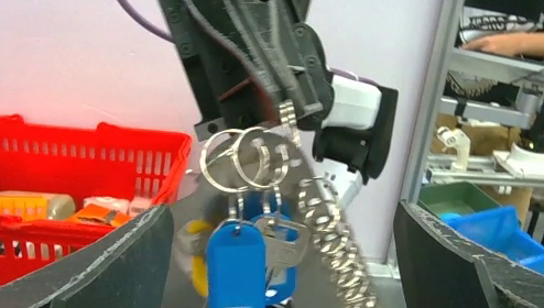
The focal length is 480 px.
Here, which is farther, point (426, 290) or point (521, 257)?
point (521, 257)

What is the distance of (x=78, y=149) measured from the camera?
0.805 meters

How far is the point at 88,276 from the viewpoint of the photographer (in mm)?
90

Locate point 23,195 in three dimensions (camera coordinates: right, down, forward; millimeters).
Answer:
(-393, 66, 766)

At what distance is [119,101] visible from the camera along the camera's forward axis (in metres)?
0.793

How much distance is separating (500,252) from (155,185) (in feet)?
2.278

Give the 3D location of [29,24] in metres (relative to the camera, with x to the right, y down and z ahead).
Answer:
(-0.372, -0.199, 0.741)

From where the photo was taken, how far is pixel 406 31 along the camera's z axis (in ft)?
2.497

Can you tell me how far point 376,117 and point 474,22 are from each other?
0.477 m

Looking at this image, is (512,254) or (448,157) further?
(448,157)

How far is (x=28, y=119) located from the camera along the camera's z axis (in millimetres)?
804

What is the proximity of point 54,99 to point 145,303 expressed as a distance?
0.755 metres

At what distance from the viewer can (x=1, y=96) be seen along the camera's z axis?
78.6cm

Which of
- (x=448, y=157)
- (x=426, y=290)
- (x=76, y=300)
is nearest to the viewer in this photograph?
(x=76, y=300)

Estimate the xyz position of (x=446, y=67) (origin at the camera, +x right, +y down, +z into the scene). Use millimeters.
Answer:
(288, -142, 772)

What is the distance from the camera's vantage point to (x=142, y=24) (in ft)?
2.267

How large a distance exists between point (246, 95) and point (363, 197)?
2.173 ft

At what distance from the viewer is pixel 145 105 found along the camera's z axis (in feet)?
2.611

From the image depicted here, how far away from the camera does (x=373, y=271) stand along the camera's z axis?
0.894 m

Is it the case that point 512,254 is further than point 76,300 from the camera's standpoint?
Yes

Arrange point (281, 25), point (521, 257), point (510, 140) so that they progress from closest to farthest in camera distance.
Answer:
point (281, 25) < point (521, 257) < point (510, 140)

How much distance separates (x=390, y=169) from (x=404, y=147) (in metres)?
0.048

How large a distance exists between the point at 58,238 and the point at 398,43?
570 mm
